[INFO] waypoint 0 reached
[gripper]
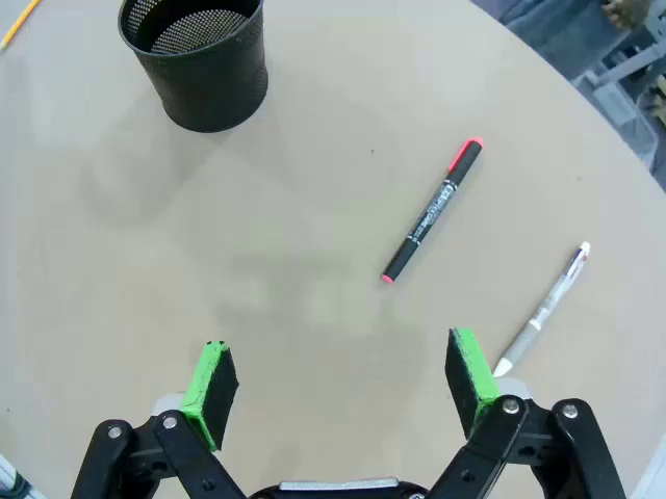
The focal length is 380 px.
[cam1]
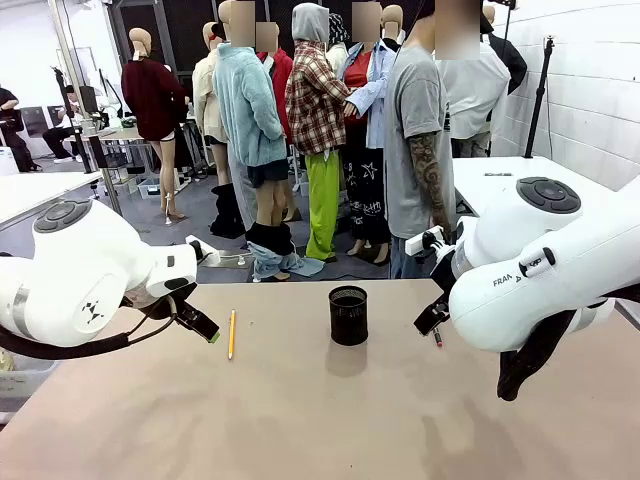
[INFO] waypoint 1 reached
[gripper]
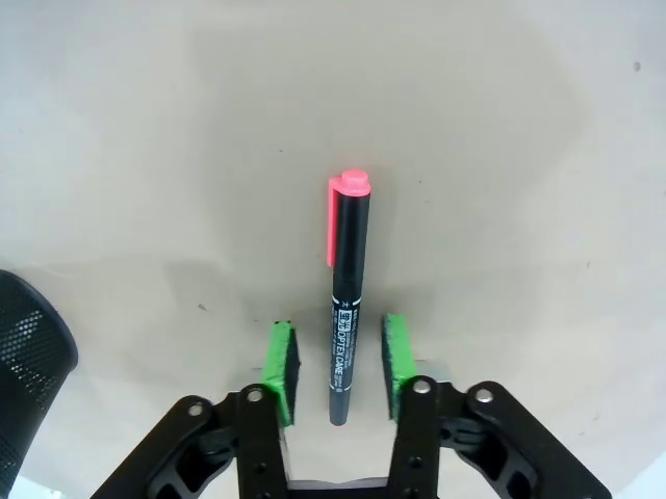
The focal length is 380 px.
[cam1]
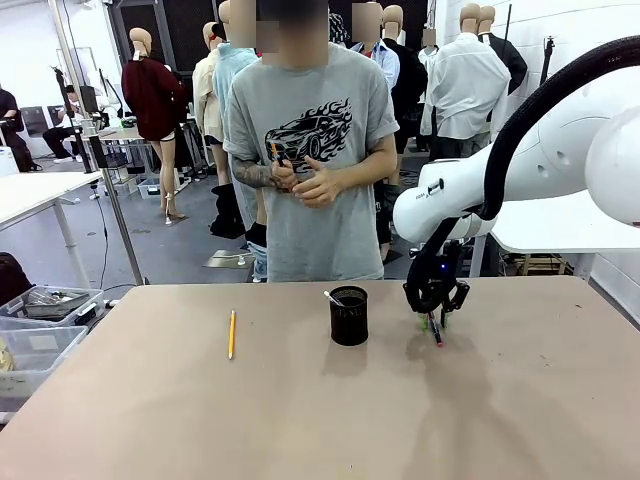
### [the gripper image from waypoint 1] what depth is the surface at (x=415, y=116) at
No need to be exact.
about 11 cm

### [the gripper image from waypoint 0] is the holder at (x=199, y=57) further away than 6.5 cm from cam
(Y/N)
Y

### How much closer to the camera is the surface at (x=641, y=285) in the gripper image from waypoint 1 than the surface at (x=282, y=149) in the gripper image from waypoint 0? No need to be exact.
11 cm

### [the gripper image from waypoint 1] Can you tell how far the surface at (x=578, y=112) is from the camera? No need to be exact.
about 10 cm

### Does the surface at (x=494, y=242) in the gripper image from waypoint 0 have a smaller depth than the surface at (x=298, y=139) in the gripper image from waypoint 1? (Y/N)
N

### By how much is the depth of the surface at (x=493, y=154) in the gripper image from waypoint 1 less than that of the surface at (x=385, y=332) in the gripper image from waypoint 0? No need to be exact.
14 cm

